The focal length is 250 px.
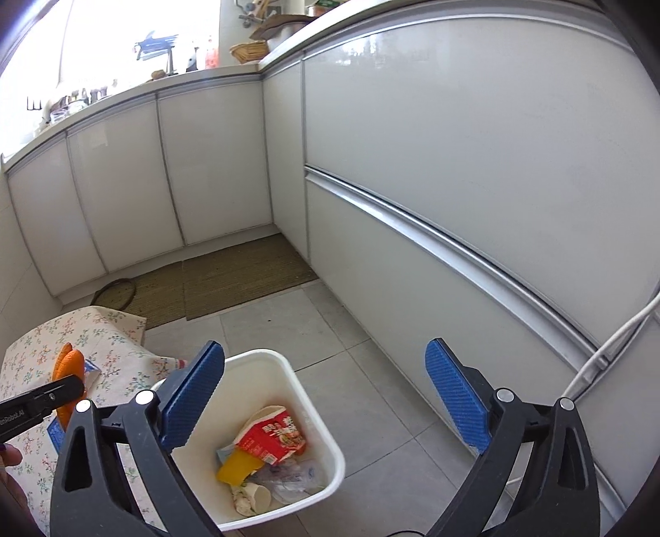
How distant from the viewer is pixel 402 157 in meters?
0.327

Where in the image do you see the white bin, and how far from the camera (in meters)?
(318,417), 0.259 meters

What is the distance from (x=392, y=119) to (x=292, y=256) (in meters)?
0.751

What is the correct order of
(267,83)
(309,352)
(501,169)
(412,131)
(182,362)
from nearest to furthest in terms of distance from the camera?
(501,169) → (412,131) → (182,362) → (309,352) → (267,83)

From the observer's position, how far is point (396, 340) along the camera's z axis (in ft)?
1.578

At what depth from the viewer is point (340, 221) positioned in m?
0.551

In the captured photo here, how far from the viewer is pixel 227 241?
1047 mm

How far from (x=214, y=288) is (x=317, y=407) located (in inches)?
22.25

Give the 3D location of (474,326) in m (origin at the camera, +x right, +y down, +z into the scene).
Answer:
(0.197, 0.071, 0.289)

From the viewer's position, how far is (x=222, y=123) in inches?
29.90

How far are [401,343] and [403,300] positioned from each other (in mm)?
97

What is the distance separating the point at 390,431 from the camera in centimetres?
45.9

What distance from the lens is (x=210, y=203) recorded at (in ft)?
2.968

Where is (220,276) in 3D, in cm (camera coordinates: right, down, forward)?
(-39.8, 1.2, 90.9)

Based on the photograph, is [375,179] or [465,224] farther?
[375,179]

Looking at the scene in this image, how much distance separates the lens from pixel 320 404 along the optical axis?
1.713 ft

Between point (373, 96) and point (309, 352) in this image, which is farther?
point (309, 352)

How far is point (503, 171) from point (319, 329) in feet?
1.997
